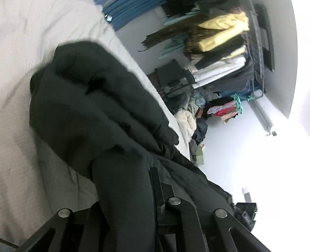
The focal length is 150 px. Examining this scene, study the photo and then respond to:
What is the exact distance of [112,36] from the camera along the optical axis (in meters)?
0.761

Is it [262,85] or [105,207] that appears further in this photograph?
[262,85]

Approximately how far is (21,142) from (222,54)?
171.8cm

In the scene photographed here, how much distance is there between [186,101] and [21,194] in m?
2.458

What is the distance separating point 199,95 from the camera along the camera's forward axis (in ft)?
8.161

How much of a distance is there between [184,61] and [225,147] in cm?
158.5

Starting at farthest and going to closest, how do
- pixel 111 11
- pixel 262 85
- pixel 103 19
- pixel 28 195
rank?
pixel 262 85
pixel 111 11
pixel 103 19
pixel 28 195

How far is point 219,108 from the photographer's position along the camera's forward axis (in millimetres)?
2192

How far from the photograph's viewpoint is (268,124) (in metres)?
1.940

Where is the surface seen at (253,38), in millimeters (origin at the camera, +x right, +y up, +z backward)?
(1376, 1195, -1505)

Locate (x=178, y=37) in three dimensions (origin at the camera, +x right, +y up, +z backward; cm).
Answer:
(32.3, 114.5, -173.3)

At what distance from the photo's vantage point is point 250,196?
161.8cm

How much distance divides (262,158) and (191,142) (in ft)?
3.780

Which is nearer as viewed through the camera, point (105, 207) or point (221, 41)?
point (105, 207)

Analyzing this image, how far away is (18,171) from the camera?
140mm

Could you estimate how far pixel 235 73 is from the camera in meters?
1.770

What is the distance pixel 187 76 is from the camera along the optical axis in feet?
6.660

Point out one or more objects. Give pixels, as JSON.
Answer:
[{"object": "dark padded jacket", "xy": [101, 104]}]
